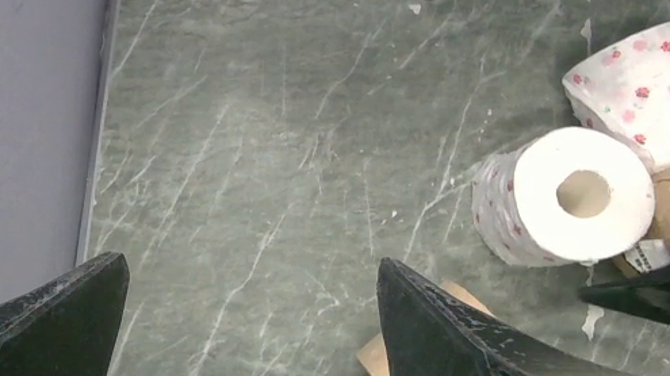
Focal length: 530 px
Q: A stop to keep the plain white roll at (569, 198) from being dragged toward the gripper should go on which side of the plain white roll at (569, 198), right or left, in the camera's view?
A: Left.
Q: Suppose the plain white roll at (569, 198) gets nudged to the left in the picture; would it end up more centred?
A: Yes.
